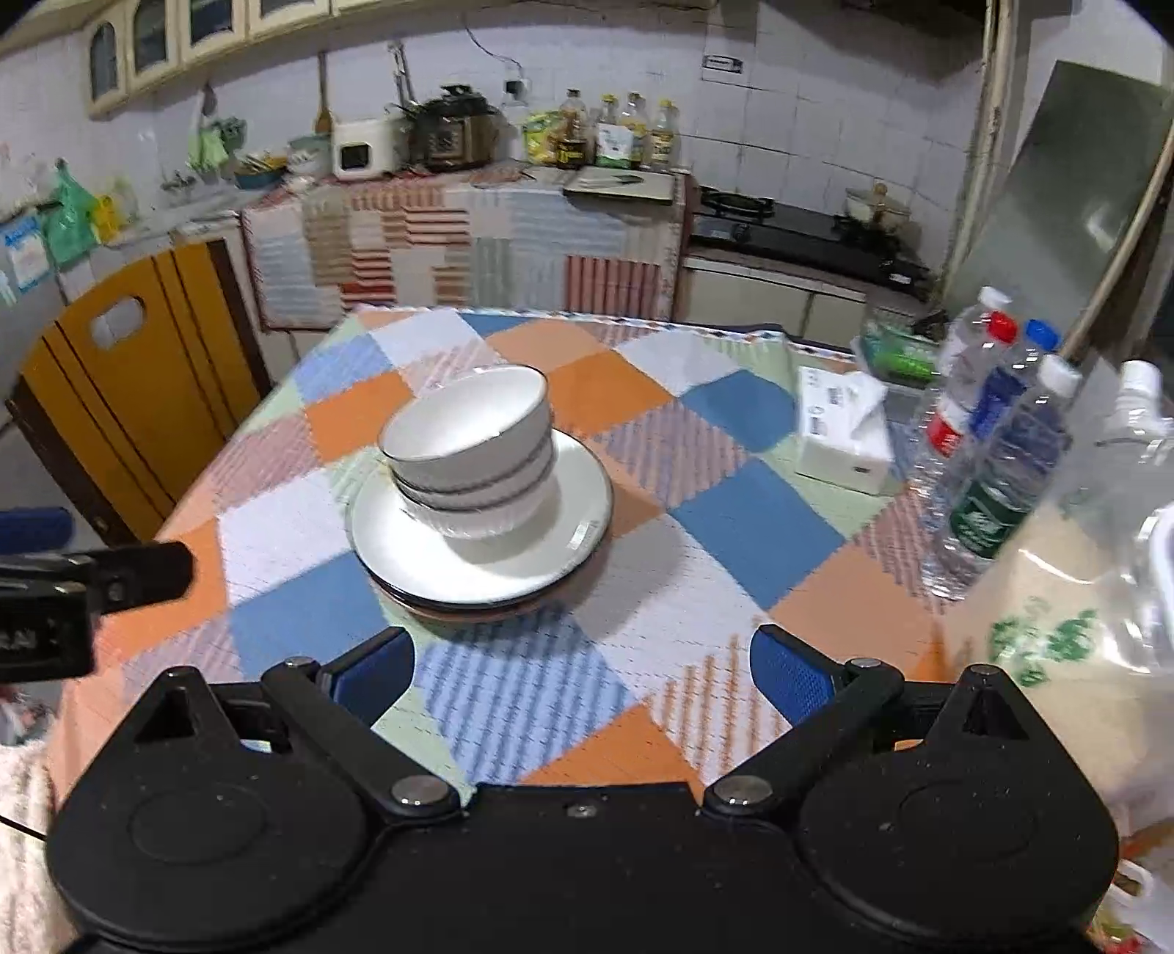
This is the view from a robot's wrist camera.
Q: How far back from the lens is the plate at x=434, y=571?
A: 13.9 inches
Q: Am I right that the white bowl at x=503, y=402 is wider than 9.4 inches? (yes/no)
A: No
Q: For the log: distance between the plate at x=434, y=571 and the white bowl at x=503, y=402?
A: 4.7 inches
